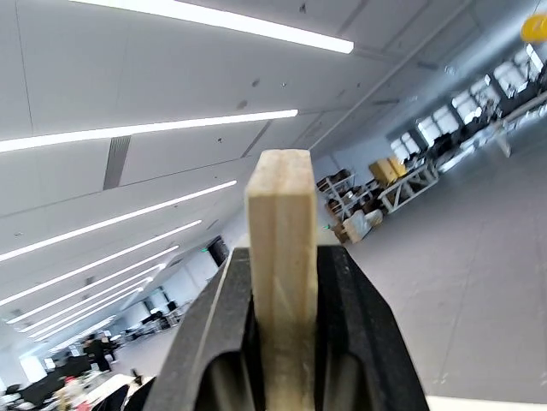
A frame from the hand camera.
Q1. How far does the wooden leg located at <282, 258> lie from the point of view of this shot? Report lengths in inches. Just the number.
A1. 2.3

Q2. How far does the spot at <287, 302> lie from the point of view of this shot? Report lengths in inches. Just the number.
A2. 2.4

Q3. How far does the spot at <275, 336> lie from the point of view of this shot? Report lengths in inches. Just the number.
A3. 2.5

Q4. How far does the spot at <297, 390> lie from the point of view of this shot? Report lengths in inches. Just the number.
A4. 2.7

Q5. How far does the spot at <293, 334> lie from the point of view of this shot? Report lengths in inches. Just the number.
A5. 2.4

Q6. How far does the spot at <304, 302> lie from the point of view of this shot? Report lengths in inches. Just the number.
A6. 2.4

Q7. What's the camera depth reading for the spot at <181, 324>? Report lengths in inches. Just the number.
A7. 2.5

